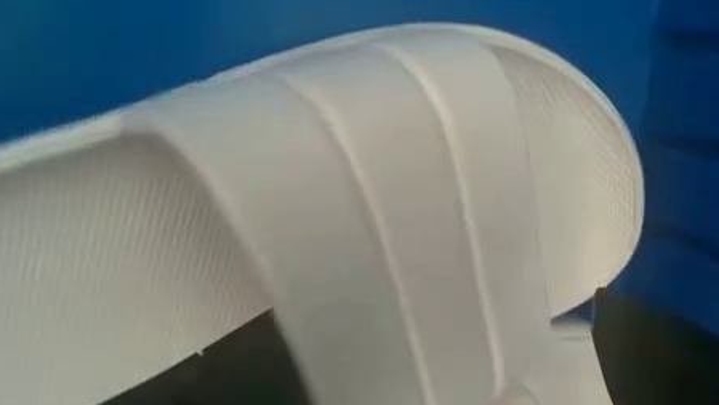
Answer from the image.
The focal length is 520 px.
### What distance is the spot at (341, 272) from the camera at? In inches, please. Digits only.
3.7

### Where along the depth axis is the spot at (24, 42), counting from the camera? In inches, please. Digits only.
4.3

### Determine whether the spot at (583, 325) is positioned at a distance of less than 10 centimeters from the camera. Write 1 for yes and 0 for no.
0

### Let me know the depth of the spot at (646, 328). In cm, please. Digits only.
8.4

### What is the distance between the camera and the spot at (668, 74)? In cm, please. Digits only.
16.8

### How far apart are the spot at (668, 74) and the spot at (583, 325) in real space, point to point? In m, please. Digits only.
0.090

